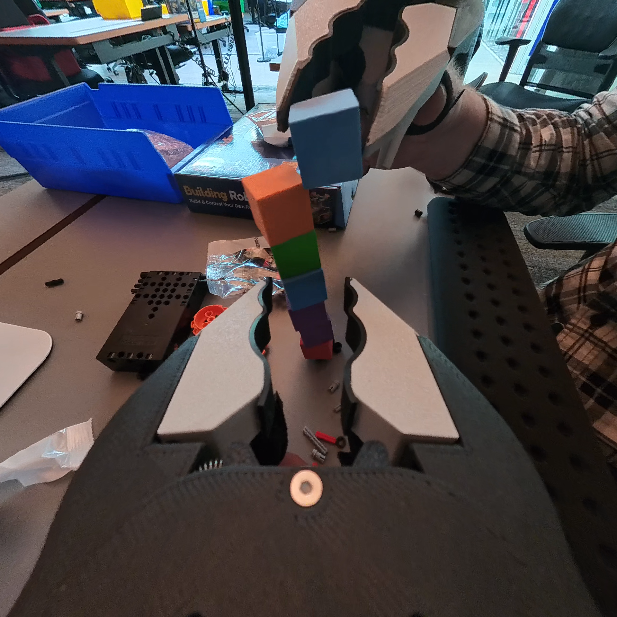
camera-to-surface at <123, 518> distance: 1.9 in
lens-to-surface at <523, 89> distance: 60.7 in
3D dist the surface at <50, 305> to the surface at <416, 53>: 15.1 in
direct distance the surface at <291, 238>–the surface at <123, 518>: 4.4 in
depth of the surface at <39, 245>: 13.7 in
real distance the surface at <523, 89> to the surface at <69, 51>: 114.0 in
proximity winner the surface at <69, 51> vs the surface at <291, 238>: the surface at <291, 238>
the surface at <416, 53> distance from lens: 4.4 in
